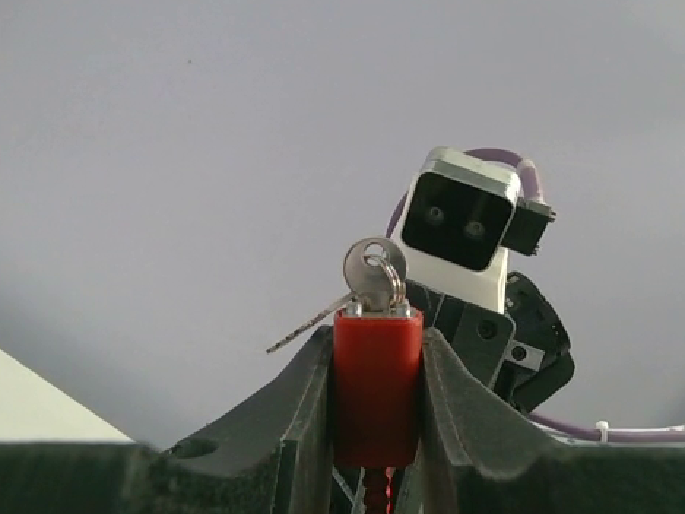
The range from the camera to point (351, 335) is 4.5 in.
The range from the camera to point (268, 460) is 2.7 in.
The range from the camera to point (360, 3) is 25.2 in.
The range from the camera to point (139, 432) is 28.1 in.
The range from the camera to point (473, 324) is 8.4 in.
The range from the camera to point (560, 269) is 26.0 in.
